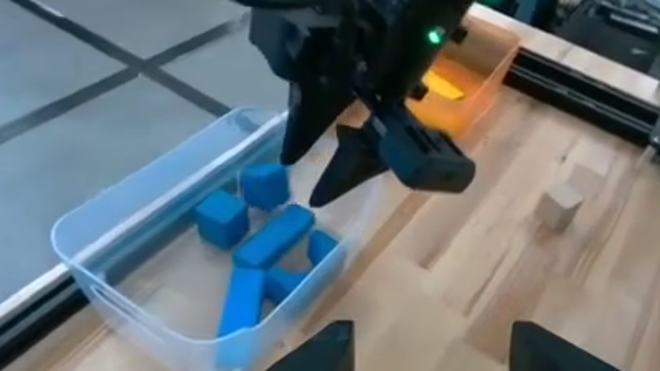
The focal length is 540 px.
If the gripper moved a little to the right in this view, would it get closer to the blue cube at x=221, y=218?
no
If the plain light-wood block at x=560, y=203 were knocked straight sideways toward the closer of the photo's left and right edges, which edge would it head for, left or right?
right
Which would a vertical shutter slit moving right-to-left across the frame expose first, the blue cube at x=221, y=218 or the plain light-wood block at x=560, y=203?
the plain light-wood block
